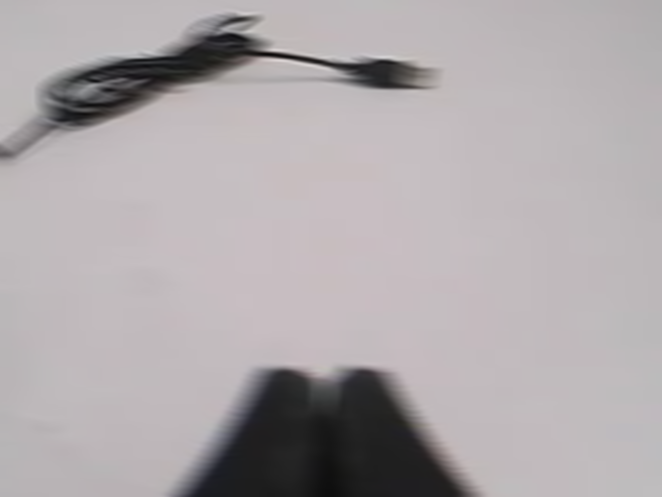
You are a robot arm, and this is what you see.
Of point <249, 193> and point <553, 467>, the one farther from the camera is point <249, 193>.
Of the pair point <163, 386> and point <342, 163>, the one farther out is point <342, 163>.
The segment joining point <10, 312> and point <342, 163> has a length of 16 centimeters.
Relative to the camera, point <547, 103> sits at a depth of 54 centimeters.
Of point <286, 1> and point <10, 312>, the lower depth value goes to point <10, 312>.
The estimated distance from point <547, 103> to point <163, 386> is 25 centimeters.
